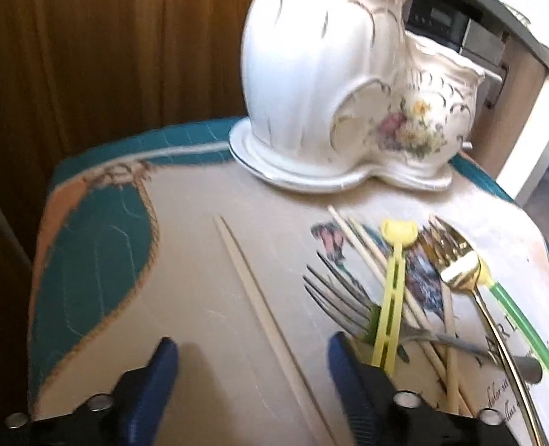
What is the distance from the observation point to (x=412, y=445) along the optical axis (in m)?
0.05

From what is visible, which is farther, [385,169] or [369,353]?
[385,169]

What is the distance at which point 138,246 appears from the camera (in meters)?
0.15

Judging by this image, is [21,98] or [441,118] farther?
[21,98]

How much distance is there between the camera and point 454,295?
166 millimetres

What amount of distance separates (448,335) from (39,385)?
0.21 metres

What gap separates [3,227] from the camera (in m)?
0.34

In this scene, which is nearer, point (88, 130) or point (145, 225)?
point (145, 225)

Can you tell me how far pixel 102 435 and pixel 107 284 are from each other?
0.313 ft

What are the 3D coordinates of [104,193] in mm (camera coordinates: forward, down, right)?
(176, -22, -109)

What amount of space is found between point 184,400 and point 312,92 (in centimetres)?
15.3

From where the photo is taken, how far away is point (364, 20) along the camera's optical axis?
4.68 inches

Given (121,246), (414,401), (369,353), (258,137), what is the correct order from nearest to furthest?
(414,401), (369,353), (121,246), (258,137)

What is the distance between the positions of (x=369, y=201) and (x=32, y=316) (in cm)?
22.7

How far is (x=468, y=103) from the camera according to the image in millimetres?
166

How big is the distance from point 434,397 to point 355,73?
0.533ft

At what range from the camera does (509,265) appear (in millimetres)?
194

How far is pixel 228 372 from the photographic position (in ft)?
0.38

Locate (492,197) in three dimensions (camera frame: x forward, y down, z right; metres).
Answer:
(0.265, -0.036, 0.231)

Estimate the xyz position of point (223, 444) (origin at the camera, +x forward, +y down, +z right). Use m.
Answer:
(0.093, 0.084, -0.019)

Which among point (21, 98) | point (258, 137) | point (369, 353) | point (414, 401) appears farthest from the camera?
point (21, 98)

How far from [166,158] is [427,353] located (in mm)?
210

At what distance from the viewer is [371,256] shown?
0.589 feet
